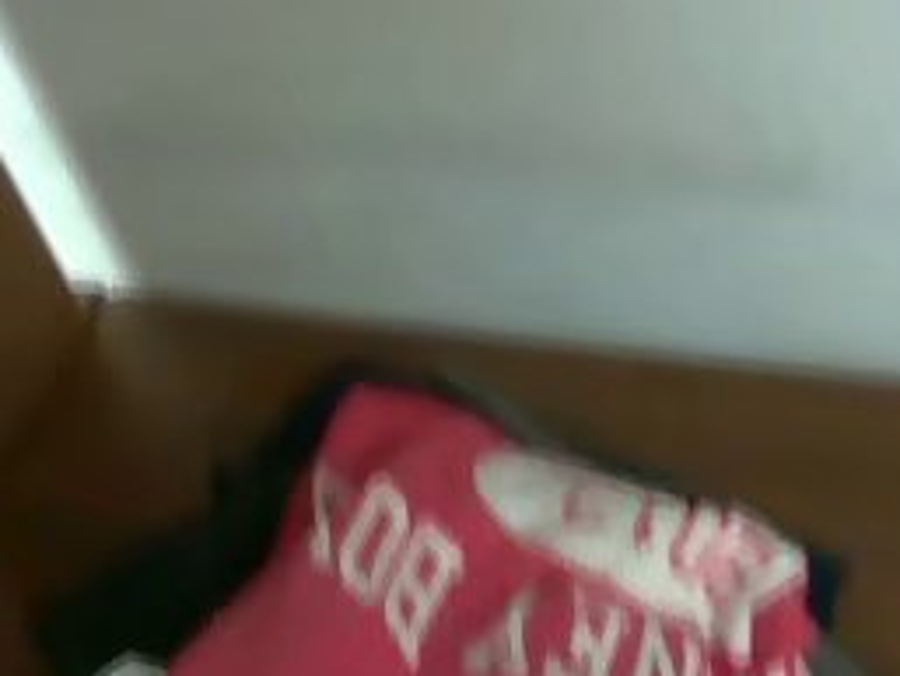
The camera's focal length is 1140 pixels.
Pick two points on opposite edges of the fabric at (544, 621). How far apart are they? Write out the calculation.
Actual span ≈ 20.1 cm
Edges: (215, 621), (810, 621)
Span in the image = 810 - 215 = 595 px
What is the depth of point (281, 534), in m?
0.43
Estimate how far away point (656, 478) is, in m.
0.55
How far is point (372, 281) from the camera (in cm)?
63.7
